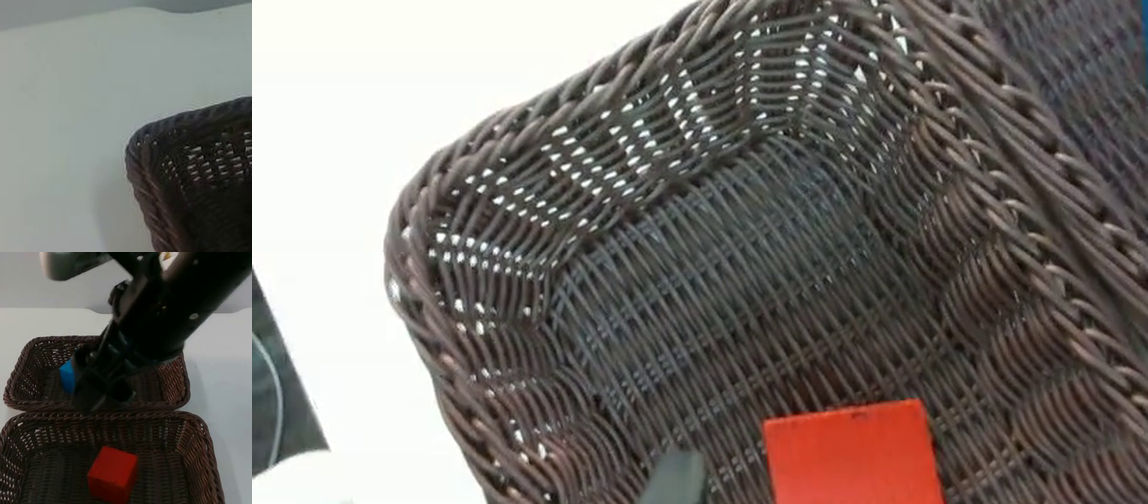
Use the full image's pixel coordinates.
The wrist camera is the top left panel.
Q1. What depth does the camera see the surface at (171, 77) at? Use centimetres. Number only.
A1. 67.5

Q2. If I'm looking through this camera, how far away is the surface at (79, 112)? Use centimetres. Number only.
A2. 64.8

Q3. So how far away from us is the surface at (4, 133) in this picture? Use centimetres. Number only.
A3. 63.6

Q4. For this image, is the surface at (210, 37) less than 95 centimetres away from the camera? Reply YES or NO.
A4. YES

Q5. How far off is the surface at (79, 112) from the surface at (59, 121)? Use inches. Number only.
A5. 0.7

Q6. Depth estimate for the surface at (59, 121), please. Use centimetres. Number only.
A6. 64.2

